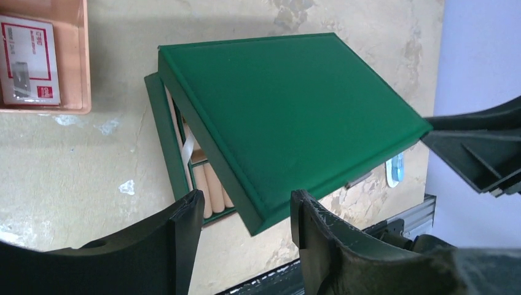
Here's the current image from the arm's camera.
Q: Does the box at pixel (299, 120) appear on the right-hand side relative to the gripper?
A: Yes.
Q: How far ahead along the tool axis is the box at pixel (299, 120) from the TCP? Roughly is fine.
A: Still 82 millimeters.
